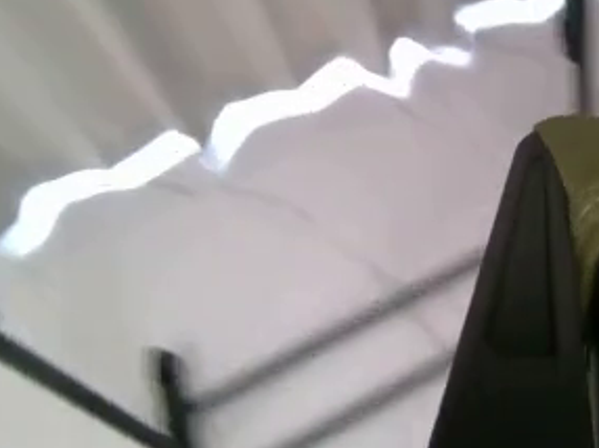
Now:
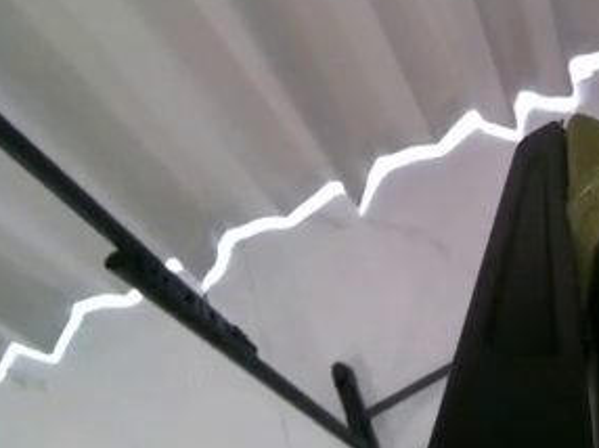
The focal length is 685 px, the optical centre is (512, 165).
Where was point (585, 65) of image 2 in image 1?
[477, 15]
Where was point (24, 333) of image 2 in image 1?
out of view
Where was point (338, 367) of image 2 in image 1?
[164, 357]
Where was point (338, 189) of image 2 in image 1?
[183, 141]
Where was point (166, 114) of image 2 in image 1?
out of view
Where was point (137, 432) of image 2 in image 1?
out of view
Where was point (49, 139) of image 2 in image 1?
out of view
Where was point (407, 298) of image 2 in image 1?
[257, 273]
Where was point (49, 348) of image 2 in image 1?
out of view
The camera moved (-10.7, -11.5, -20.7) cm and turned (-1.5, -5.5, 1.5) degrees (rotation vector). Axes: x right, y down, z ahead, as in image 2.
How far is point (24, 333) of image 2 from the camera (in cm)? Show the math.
In image 1: out of view, so can't triangulate
Depth by eye ≈ 146.6 cm
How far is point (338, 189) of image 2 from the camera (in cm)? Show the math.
In image 1: (183, 141)
Lens distortion: small
With the camera's turn undone = (183, 141) rotated by (1.5, 5.5, -1.5) degrees = (260, 132)
Disparity in x = 260 - 338 = -78 px
Pixels from centre = 260 - 512 = -252 px
Depth = (focal length * move right - pixels from centre * move ahead) / disparity = (685 * (-10.7) - (-252) * (-20.7)) / (-78) = (-7329.5 - 5216.4) / (-78) = -12545.9 / (-78) = 160.8 cm
